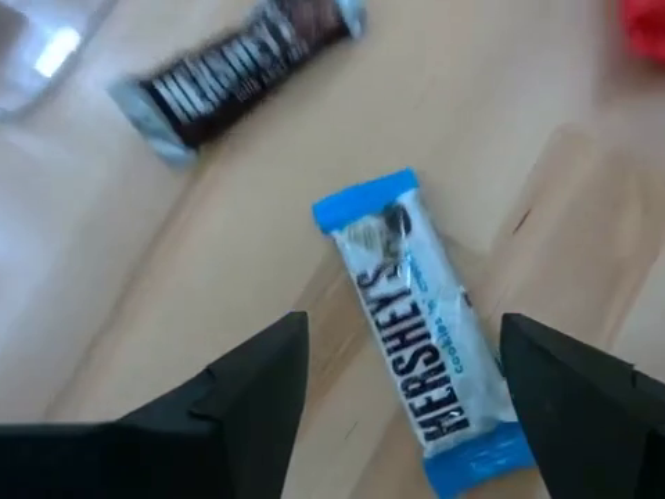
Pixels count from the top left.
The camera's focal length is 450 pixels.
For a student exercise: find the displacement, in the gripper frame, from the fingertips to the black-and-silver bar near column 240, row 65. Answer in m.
left by 0.051, up by 0.063, forward by 0.059
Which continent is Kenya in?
Kenya is in Africa.
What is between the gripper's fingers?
A Hershey's cookies 'n' creme bar
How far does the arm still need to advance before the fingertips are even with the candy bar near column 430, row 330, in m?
0.014
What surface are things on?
They are lying on a light wooden surface.
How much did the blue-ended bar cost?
I can't tell its price from the photo.
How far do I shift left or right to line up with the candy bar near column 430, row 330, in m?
right by 0.008
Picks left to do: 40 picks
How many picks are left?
40 picks
